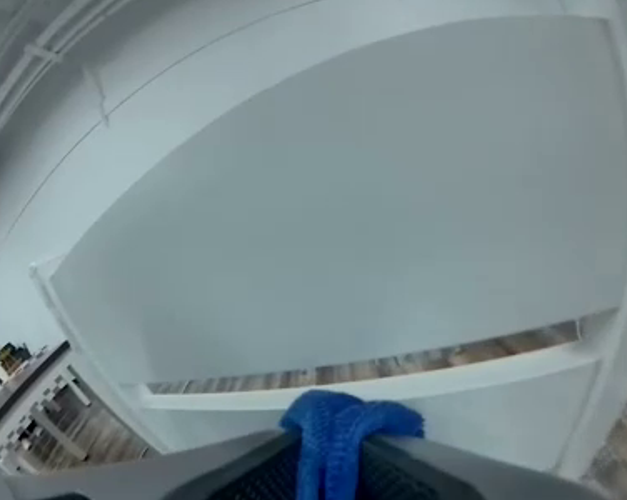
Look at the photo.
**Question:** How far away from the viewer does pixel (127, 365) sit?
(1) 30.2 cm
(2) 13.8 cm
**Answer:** (2)

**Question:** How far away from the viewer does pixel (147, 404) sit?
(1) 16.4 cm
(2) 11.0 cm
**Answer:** (1)

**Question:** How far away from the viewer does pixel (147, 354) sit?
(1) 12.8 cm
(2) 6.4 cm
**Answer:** (1)

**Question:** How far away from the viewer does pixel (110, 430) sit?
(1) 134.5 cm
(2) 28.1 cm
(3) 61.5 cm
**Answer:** (1)

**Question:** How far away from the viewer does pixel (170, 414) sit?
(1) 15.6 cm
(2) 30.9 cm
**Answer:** (1)

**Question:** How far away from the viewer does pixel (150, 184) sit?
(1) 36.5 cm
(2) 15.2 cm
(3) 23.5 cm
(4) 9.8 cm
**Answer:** (4)

